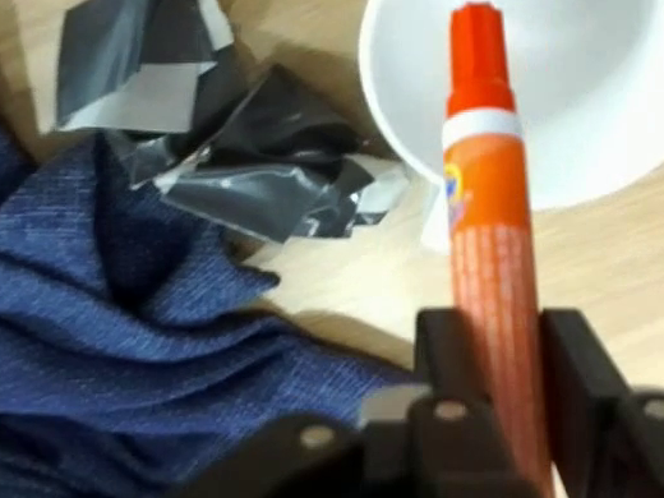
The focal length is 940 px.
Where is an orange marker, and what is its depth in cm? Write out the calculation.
Location: (488, 190)
Edges: (451, 263), (533, 255)
Size in pixels = √((533 − 451)² + (263 − 255)²) = 82 px
True size ≈ 1.5 cm
Distance = focal length × true size / size in pixels = 940 × 1.5 / 82 = 17.2 cm
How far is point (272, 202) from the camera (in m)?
0.34
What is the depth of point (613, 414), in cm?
12.9
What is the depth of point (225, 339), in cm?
40.1
